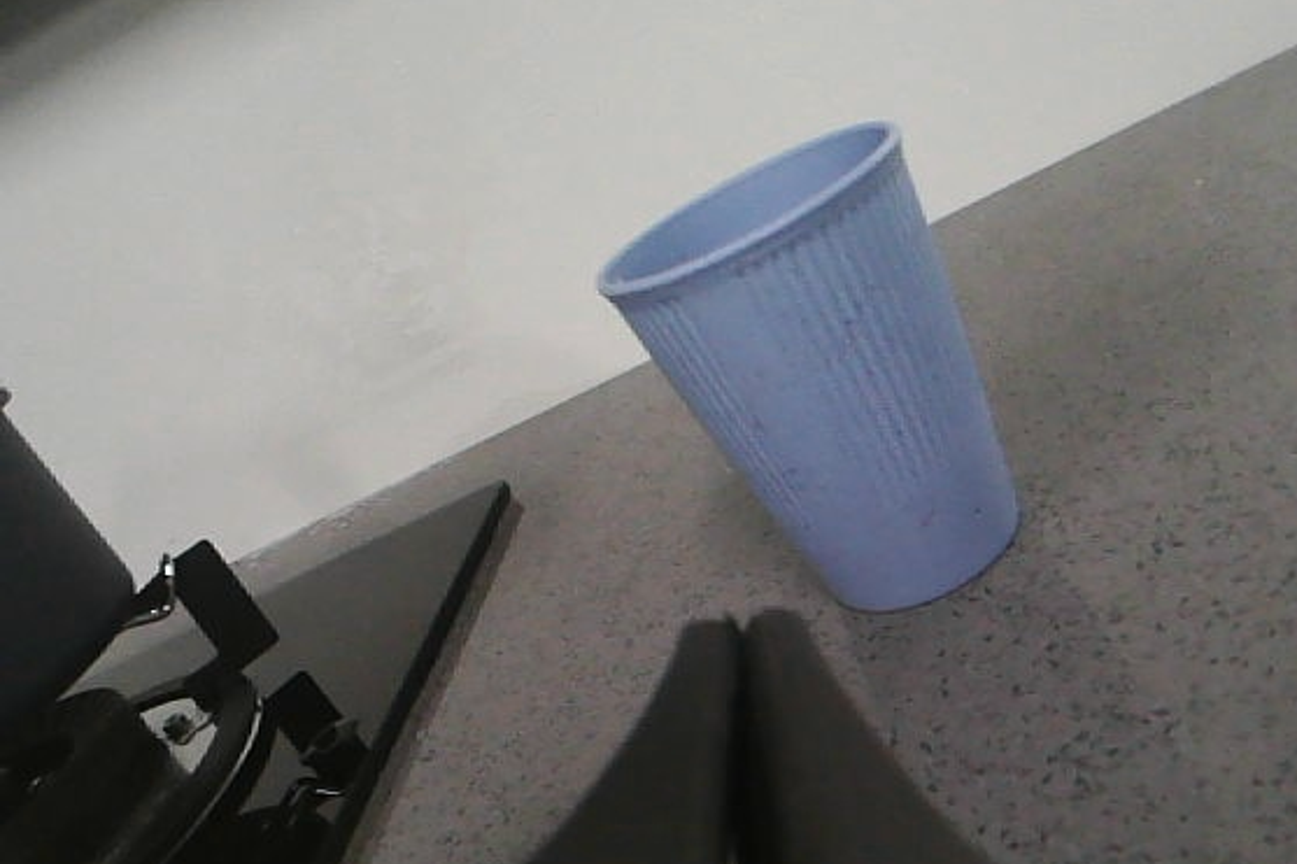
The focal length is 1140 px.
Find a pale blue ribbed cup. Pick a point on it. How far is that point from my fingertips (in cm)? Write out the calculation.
Where the fingertips would meet: pixel (760, 699), depth ≈ 11.7 cm
Pale blue ribbed cup: pixel (788, 299), depth ≈ 24.3 cm
Forward = object depth - fingertip depth = 24.3 - 11.7 = 12.6 cm
Right of the fingertips ≈ 0.7 cm
Down from the fingertips ≈ -5.1 cm
Straight-line distance = √(forward² + right² + down²) = √(12.6² + 0.7² + (-5.1)²) = 13.6 cm
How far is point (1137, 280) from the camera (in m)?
0.394
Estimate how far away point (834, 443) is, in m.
0.259
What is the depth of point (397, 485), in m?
0.610
